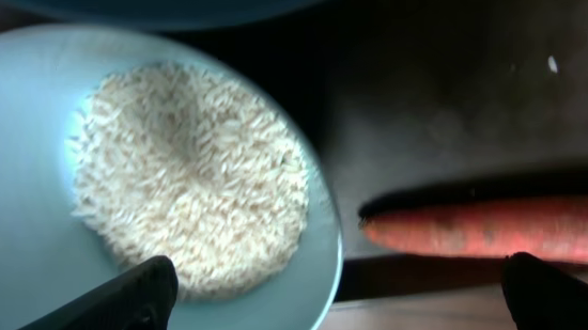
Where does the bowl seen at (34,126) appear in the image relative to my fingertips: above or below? In the image, the bowl seen at (34,126) is above the fingertips.
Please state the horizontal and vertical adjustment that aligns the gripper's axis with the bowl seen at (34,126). Shift 0.103 metres left and 0.028 metres up.
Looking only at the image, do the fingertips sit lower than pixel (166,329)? No.
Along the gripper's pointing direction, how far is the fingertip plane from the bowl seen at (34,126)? Roughly 0.037 metres.
